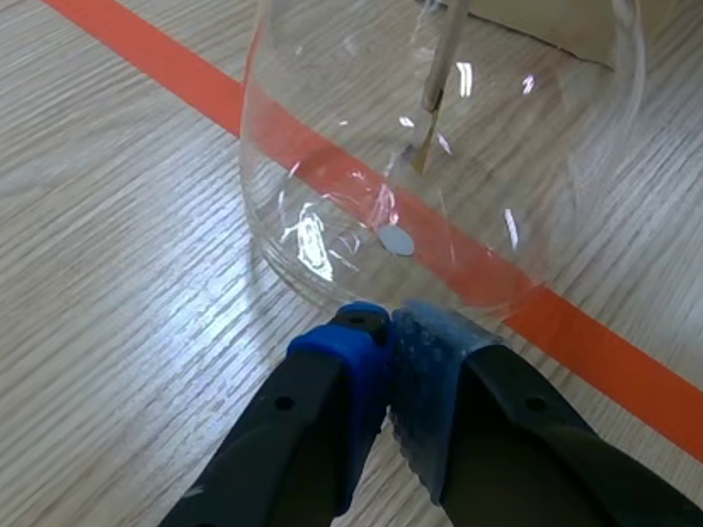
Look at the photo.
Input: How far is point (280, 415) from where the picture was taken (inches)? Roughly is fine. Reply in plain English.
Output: The distance between the lens and point (280, 415) is 3 in.
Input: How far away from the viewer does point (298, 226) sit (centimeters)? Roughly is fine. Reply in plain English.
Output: The range from the camera to point (298, 226) is 20 cm.
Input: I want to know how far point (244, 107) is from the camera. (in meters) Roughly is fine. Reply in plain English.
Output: From where the picture was taken, point (244, 107) is about 0.23 m away.
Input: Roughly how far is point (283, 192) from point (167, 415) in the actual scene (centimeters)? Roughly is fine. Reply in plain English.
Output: Point (167, 415) lies at a distance from point (283, 192) of about 8 cm.
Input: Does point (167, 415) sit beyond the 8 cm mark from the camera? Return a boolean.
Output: True
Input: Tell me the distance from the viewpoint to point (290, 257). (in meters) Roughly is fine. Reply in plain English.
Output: The estimated depth of point (290, 257) from the camera is 0.19 m.
